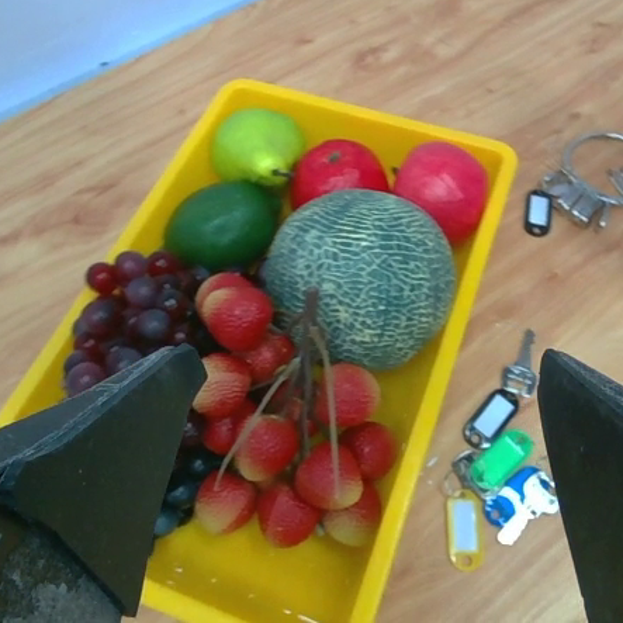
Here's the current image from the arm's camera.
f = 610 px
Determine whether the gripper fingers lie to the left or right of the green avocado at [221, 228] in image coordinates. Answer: right
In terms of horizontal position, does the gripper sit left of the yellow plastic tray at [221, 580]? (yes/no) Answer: no
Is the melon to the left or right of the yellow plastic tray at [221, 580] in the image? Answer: right
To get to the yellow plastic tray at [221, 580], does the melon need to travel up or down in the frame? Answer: down
